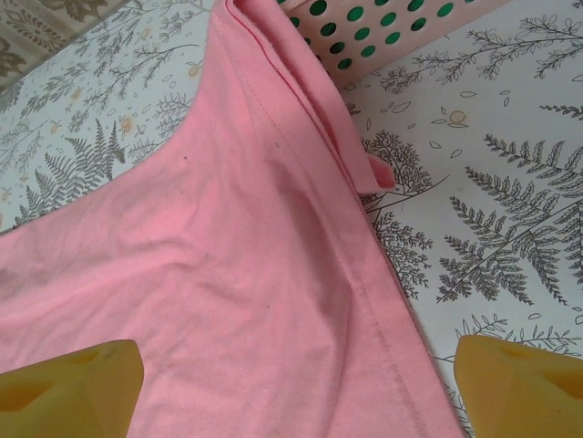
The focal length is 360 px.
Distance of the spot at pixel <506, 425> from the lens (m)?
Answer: That's 0.07m.
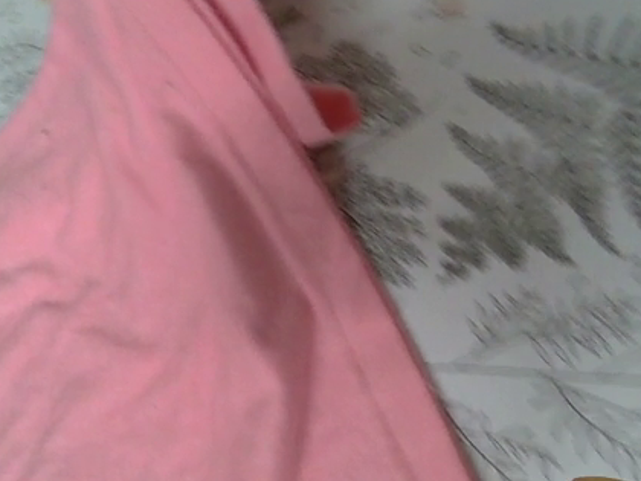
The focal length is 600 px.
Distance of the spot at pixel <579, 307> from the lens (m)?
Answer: That's 0.18m.
